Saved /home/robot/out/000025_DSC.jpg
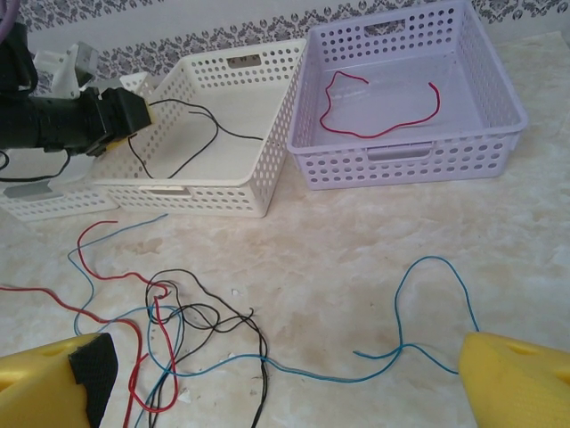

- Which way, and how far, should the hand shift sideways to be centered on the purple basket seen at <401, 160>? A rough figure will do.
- 5in right.
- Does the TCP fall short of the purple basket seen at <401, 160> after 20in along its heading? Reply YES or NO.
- NO
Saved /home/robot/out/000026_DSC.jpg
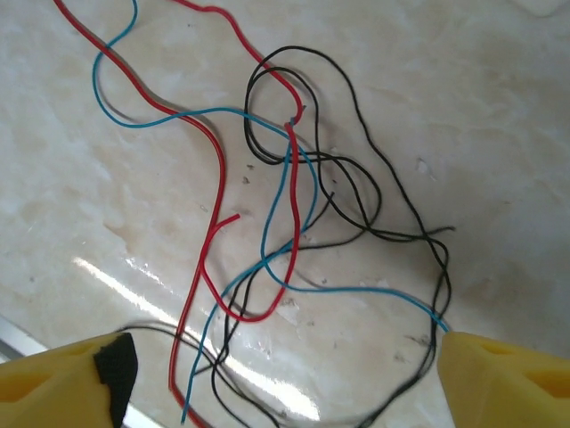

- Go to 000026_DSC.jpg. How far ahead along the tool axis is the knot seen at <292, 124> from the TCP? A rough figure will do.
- 5in ahead.
